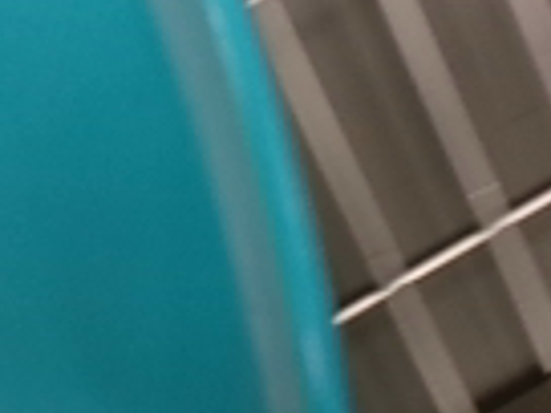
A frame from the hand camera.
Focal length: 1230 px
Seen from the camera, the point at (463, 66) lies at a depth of 0.33 meters.
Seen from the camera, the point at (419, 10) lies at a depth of 0.33 meters.
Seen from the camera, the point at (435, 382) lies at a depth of 0.34 meters.
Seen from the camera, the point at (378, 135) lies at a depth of 0.33 meters.
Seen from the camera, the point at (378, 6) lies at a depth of 0.32 meters.
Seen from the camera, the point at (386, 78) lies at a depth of 0.33 meters.
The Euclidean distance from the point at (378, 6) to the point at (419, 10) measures 0.01 meters.
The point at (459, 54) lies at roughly 0.33 meters from the camera.
